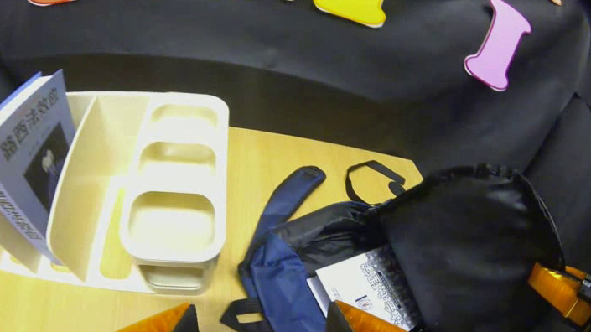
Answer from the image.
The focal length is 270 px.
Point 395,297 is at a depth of 31.9 cm.
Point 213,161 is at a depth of 28.1 cm.
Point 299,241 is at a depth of 36.0 cm.
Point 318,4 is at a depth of 39.7 cm.
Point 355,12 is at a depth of 41.0 cm.
